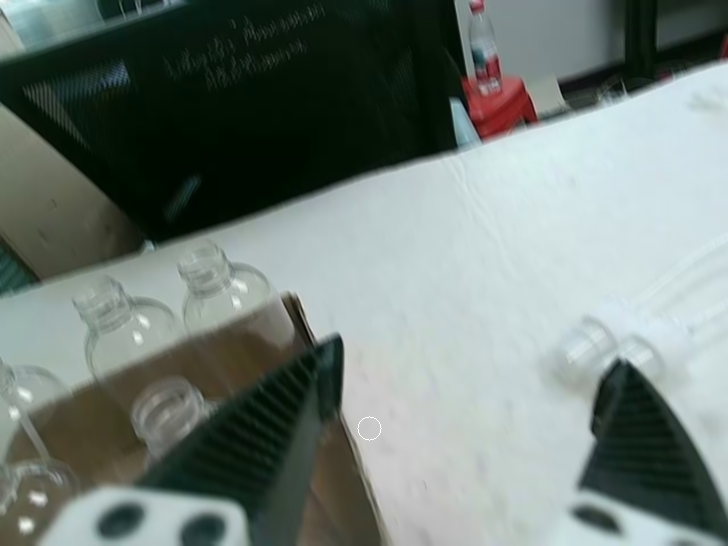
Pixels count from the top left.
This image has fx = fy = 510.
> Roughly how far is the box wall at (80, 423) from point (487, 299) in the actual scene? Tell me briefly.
About 24.0 centimetres, straight-line.
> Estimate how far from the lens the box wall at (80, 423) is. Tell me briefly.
Roughly 27.0 centimetres from the viewpoint.
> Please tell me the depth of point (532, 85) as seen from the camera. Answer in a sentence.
It's 223.3 centimetres away.
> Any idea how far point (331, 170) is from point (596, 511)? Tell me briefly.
Close to 65.3 centimetres.
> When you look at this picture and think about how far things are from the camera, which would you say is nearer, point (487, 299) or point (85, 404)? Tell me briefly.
Point (85, 404).
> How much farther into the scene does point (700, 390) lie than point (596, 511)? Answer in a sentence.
It's 16.6 centimetres farther away.
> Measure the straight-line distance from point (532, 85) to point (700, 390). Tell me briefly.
About 224.3 centimetres.
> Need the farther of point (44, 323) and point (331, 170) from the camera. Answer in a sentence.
It would be point (331, 170).
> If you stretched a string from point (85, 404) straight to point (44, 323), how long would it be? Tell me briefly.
Best guess: 24.7 centimetres.
